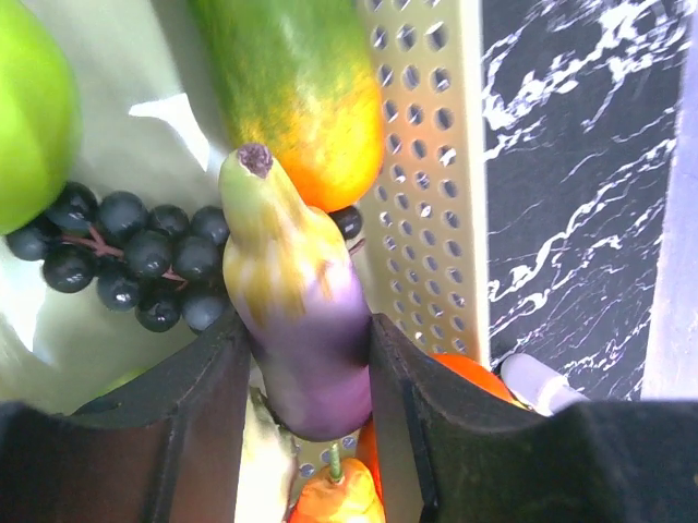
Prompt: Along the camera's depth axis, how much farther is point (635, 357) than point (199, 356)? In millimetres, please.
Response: 484 millimetres

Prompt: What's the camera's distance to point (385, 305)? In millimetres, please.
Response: 287 millimetres

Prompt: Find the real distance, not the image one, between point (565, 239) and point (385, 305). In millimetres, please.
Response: 197 millimetres

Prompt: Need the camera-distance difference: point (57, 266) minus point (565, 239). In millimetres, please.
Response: -240 millimetres

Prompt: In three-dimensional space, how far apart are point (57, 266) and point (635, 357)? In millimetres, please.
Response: 627 millimetres

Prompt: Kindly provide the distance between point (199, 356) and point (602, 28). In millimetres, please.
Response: 350 millimetres

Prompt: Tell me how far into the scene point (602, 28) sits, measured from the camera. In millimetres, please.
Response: 325 millimetres

